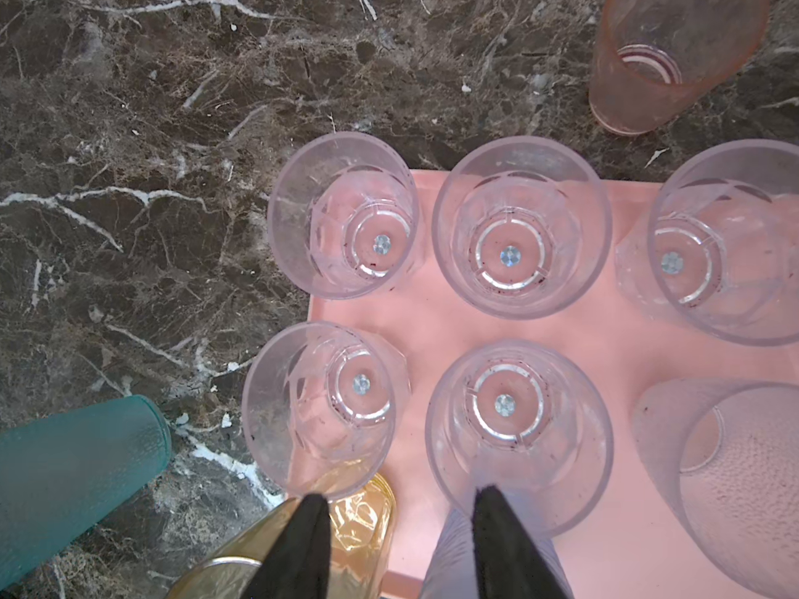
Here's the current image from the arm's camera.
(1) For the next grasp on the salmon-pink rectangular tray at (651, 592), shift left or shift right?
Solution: right
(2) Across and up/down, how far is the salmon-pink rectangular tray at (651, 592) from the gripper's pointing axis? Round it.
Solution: right 15 centimetres, down 19 centimetres
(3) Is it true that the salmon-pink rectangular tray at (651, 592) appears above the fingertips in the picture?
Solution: no
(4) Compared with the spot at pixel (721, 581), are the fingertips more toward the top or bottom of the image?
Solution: top
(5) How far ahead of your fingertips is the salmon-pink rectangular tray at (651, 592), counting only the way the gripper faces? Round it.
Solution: 8 centimetres
